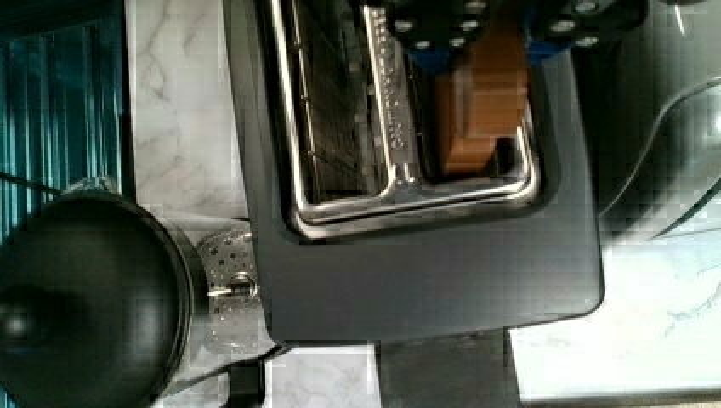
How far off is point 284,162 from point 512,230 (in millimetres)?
94

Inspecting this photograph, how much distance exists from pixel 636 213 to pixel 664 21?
87mm

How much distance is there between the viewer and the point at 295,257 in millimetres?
208

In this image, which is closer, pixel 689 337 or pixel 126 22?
pixel 689 337

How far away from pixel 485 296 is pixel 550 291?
0.074 feet

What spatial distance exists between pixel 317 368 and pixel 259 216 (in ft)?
0.681

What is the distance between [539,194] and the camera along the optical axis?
193 mm

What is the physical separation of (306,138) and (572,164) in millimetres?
109

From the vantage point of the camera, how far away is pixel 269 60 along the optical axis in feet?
0.727

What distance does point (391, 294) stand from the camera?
199mm

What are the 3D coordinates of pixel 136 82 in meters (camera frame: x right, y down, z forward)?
(-0.194, -0.098, 0.442)

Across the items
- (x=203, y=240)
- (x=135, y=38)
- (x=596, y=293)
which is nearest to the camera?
(x=596, y=293)

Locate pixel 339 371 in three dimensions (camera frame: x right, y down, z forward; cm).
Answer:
(-2.1, 12.5, 38.1)

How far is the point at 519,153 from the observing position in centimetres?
19.5

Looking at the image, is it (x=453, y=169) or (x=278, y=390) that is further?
(x=278, y=390)

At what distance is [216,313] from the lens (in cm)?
23.3

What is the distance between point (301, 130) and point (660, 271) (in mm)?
262

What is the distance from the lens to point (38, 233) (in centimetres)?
21.5

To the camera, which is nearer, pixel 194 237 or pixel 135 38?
pixel 194 237

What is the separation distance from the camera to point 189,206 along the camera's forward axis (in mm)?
419

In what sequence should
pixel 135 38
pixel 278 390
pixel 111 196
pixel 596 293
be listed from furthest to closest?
pixel 135 38
pixel 278 390
pixel 111 196
pixel 596 293

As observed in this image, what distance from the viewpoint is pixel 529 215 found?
192mm

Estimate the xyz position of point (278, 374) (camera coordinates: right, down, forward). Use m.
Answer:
(-0.067, 0.131, 0.390)
